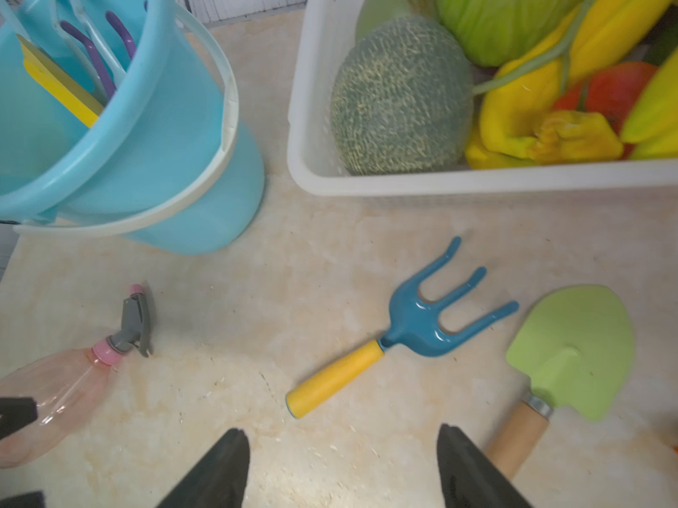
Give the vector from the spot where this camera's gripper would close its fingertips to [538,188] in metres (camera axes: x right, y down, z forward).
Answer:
(0.115, -0.091, 0.075)

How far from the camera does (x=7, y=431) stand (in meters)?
0.181

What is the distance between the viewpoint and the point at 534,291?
0.242 meters

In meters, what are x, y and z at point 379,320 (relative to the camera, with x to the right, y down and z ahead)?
(0.039, 0.061, 0.273)

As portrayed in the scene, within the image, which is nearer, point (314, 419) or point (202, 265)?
point (314, 419)

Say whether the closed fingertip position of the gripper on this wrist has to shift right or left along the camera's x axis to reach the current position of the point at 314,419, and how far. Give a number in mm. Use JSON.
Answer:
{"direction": "left", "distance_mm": 25}

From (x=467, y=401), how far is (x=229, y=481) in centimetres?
21.8

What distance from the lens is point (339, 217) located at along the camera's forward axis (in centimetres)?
31.6

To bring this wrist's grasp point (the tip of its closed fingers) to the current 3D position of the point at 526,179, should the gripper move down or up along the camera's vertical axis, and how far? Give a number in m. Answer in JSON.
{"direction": "up", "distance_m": 0.096}

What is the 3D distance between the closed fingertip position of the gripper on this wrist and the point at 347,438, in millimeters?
190

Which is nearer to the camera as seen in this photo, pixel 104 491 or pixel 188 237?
pixel 188 237

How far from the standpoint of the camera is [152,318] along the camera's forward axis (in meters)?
0.357

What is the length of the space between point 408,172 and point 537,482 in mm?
239

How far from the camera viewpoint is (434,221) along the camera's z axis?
28.4 centimetres

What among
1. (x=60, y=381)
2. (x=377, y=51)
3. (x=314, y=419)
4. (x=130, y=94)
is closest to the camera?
(x=130, y=94)

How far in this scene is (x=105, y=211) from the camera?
0.209m

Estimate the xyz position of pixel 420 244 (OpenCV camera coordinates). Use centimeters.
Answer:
(8.0, -0.7, 28.2)

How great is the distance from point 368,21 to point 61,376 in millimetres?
460

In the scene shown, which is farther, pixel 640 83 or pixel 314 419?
pixel 314 419

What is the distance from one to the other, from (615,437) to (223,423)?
339 mm

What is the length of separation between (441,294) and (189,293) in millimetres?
292

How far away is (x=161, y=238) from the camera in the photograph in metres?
0.271

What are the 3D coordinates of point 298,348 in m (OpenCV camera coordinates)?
(-0.041, 0.091, 0.290)

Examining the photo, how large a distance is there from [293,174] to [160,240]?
0.151 metres

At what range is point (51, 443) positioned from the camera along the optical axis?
12.06 inches

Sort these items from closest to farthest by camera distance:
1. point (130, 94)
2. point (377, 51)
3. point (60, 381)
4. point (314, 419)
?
1. point (130, 94)
2. point (377, 51)
3. point (314, 419)
4. point (60, 381)

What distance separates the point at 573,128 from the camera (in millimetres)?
172
